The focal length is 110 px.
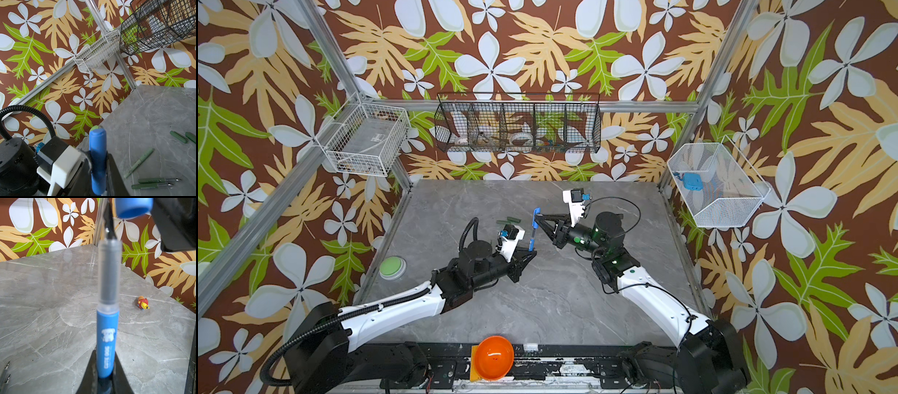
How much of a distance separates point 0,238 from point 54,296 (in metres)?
0.279

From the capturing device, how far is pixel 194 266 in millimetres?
474

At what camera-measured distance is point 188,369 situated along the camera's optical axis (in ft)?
1.038

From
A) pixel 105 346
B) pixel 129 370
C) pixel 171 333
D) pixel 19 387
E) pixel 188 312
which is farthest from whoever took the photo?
pixel 188 312

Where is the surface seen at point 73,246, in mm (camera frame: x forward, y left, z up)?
(674, 146, 280)

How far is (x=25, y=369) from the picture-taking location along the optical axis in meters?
0.245

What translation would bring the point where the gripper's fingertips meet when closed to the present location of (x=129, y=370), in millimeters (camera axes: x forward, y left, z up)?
(189, -77, -130)

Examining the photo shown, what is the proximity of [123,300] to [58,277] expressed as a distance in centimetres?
27.8

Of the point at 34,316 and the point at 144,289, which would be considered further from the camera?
the point at 144,289

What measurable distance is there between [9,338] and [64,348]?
131 millimetres

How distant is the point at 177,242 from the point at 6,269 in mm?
531

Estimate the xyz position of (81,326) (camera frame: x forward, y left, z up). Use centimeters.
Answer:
(33.6, 5.0, -8.5)

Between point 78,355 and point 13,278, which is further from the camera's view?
point 13,278

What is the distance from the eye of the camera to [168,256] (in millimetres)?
526

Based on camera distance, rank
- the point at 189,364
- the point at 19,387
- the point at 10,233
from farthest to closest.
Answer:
the point at 10,233, the point at 189,364, the point at 19,387

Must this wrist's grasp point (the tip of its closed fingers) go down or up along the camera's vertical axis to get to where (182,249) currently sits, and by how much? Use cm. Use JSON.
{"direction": "up", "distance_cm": 8.3}

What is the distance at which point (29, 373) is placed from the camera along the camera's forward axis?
242 mm

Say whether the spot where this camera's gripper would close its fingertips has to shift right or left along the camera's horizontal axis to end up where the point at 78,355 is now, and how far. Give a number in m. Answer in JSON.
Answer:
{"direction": "left", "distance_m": 0.053}

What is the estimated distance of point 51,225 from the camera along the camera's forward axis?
509 millimetres

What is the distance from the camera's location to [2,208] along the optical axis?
1.219ft

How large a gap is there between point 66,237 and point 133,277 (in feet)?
1.359

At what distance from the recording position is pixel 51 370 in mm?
252

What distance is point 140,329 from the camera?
37.4 cm

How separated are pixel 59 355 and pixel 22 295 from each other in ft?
0.730

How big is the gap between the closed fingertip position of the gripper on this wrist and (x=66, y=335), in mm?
239

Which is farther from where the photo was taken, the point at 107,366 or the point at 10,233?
the point at 10,233

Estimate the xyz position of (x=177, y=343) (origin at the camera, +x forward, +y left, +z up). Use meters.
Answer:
(0.365, -0.273, -0.154)
